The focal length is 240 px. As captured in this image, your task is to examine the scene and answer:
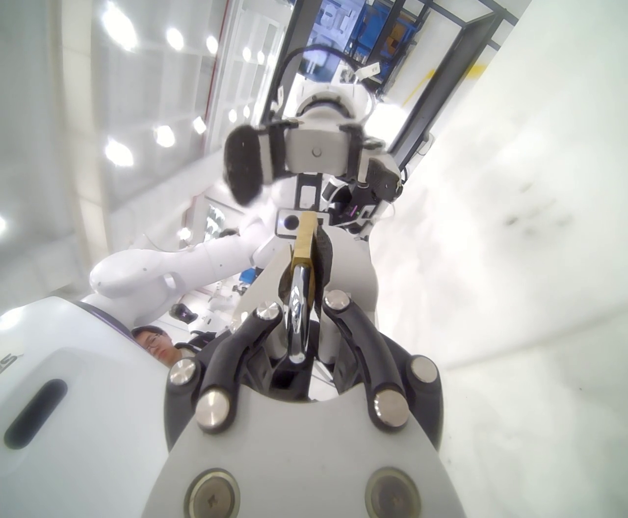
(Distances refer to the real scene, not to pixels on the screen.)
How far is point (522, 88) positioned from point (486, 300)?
26.2cm

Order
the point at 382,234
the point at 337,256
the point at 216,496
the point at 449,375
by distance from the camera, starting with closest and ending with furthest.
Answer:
the point at 216,496
the point at 337,256
the point at 449,375
the point at 382,234

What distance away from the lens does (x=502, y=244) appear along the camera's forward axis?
214mm

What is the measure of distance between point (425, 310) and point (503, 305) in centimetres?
9.4

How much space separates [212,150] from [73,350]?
5438 millimetres

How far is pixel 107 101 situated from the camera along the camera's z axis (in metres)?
2.823

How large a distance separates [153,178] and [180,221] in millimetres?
1142

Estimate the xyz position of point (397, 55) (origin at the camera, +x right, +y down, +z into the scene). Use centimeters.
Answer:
(137.9, -307.1, 354.3)

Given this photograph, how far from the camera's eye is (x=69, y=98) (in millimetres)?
2547

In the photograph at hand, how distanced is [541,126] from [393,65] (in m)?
4.579

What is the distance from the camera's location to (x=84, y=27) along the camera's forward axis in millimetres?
2210

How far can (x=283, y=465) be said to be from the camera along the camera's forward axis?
5.0 centimetres

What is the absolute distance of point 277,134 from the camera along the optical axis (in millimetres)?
189

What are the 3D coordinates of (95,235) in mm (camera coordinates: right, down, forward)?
(-3230, -236, 3444)

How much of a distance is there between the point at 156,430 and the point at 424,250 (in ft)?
1.325

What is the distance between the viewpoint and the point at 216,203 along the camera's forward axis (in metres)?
5.533

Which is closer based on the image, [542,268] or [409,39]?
[542,268]

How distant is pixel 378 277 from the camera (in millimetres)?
422

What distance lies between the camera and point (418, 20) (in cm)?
321.7

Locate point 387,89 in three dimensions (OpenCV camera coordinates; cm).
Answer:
(128.7, -267.1, 379.4)

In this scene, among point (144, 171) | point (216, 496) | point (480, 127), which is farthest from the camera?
point (144, 171)

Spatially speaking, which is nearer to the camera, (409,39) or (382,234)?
(382,234)

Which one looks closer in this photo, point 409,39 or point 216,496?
point 216,496
